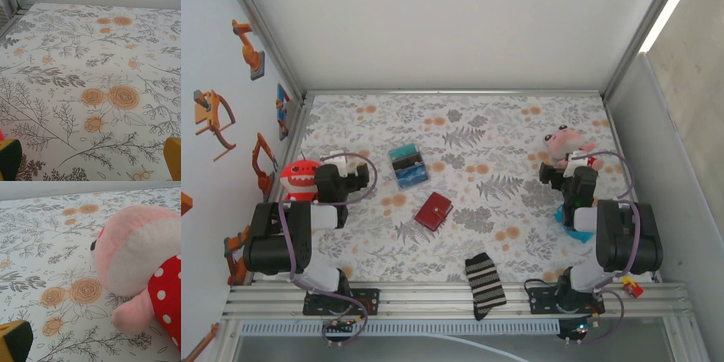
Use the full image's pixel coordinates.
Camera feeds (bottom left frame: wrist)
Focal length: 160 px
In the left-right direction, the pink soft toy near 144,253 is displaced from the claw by 28 millimetres to the right.
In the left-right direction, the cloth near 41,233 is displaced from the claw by 126 millimetres to the left.
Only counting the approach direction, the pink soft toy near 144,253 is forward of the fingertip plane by 66 millimetres.
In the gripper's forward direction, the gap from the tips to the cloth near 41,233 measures 219 millimetres.
